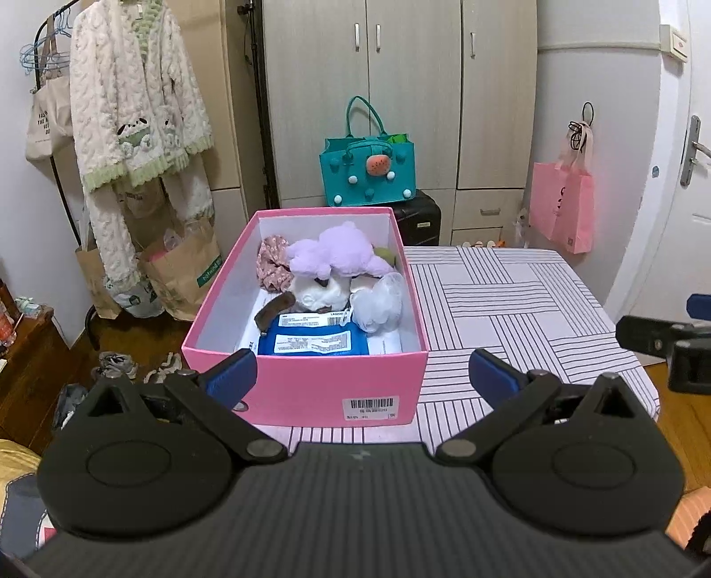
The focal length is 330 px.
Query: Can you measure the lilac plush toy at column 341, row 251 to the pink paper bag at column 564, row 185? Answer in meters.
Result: About 0.953 meters.
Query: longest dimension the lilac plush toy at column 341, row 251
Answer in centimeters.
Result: That's around 10.1 centimeters.
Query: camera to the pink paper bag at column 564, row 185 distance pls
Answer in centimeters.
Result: The camera is 94.4 centimeters from the pink paper bag at column 564, row 185.
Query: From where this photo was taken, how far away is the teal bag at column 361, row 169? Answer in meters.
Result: Maybe 0.995 meters.
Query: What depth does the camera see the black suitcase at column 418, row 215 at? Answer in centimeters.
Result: Looks like 107.2 centimeters.
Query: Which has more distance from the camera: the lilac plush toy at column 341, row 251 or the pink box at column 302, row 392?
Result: The lilac plush toy, it's more distant.
